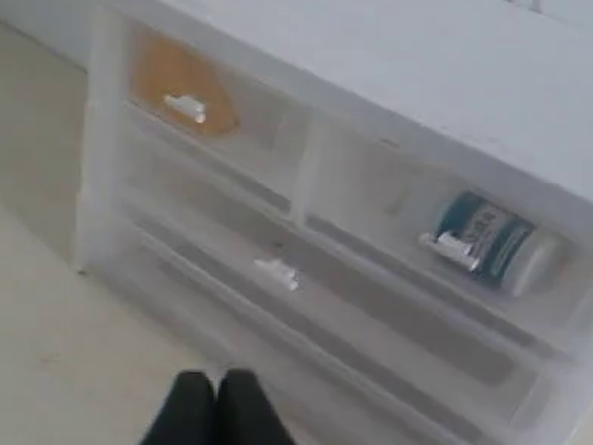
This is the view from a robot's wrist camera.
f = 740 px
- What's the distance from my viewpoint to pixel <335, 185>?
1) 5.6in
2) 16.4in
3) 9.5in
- 2
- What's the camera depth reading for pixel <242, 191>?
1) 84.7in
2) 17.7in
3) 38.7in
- 2
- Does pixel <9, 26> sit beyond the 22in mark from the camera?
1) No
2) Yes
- 2
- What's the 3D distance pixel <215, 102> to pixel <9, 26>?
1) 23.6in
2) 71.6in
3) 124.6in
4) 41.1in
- 1
